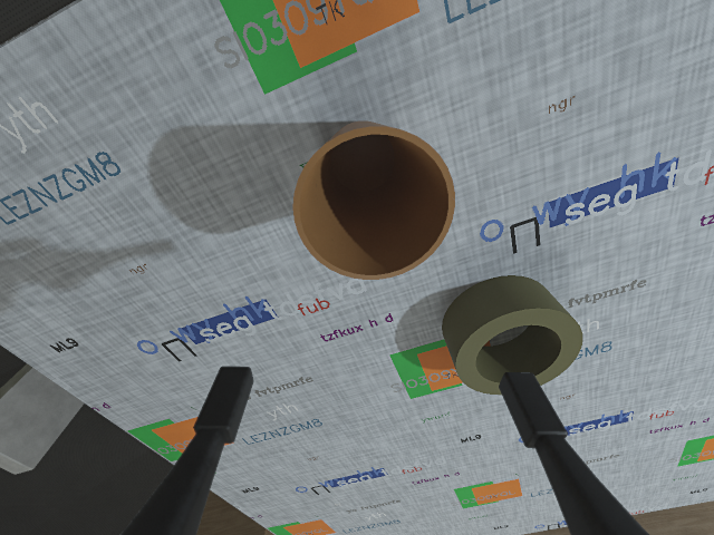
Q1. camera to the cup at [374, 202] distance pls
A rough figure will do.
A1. 22 centimeters

